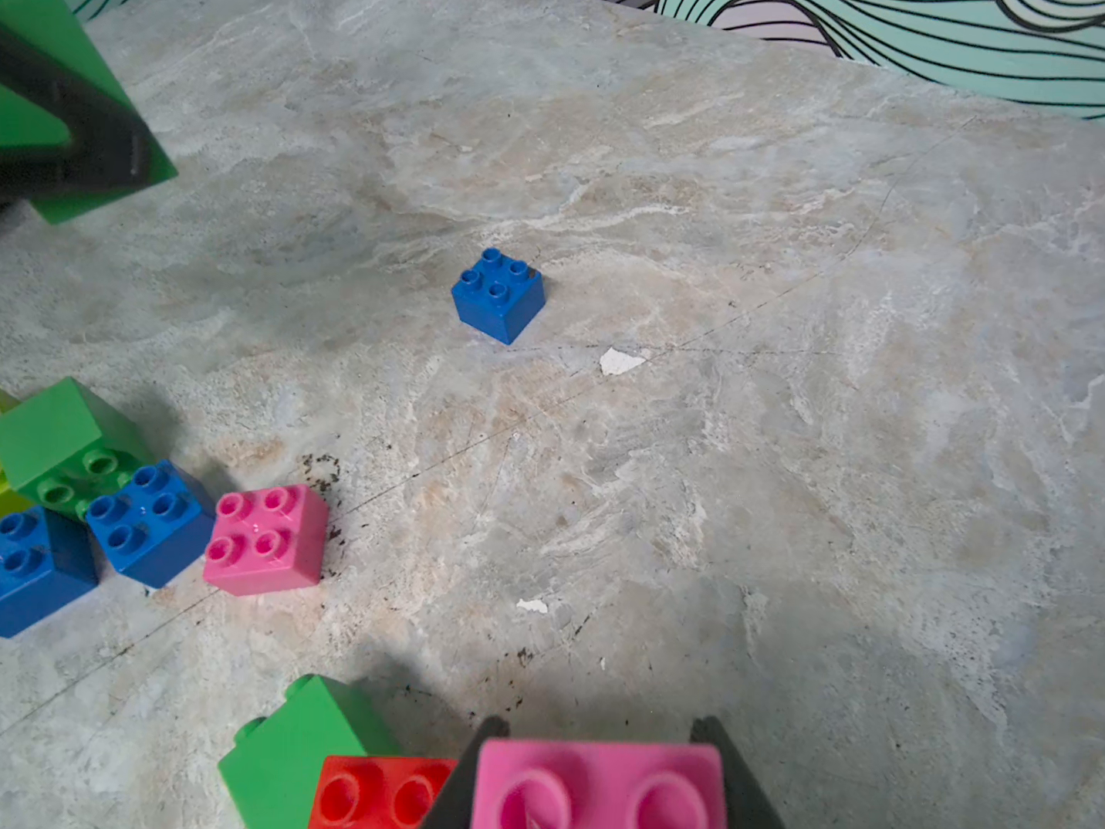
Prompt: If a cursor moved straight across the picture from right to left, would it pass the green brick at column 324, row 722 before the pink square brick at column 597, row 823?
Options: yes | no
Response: no

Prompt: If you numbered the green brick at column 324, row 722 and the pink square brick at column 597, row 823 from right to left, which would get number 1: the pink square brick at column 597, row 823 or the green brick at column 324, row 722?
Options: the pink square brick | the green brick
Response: the pink square brick

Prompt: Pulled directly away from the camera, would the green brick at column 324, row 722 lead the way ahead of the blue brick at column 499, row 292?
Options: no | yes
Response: no

